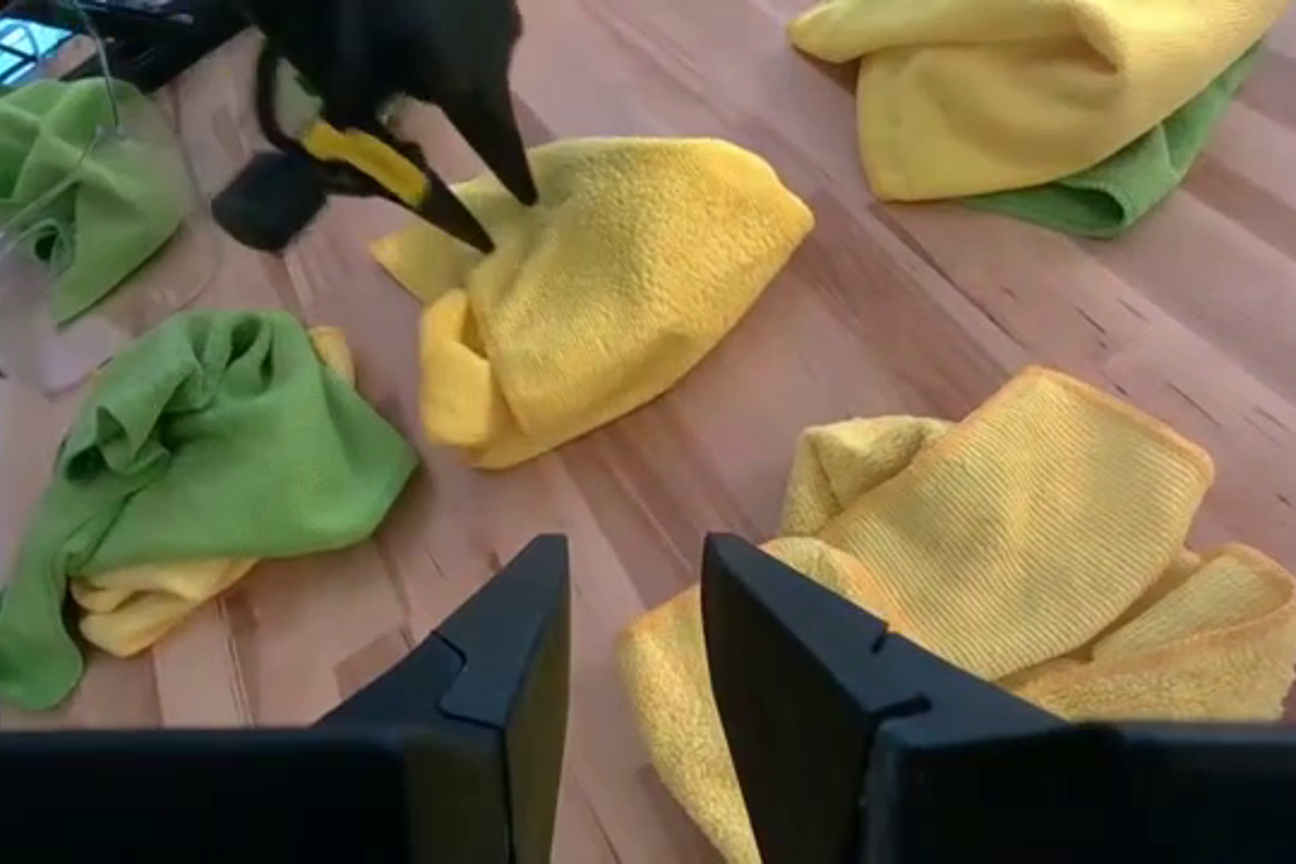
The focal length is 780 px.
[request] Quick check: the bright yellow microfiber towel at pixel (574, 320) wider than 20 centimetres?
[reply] No
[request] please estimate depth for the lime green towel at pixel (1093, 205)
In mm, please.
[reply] 308 millimetres
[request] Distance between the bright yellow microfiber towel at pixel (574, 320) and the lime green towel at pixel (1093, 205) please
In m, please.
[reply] 0.212 metres
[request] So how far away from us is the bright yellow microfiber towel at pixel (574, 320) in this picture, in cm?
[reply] 31.8 centimetres
